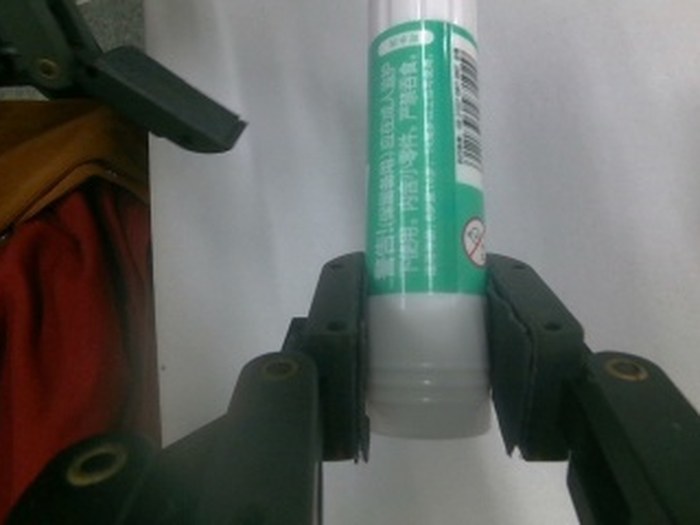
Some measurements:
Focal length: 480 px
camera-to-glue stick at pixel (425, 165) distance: 7.7 cm
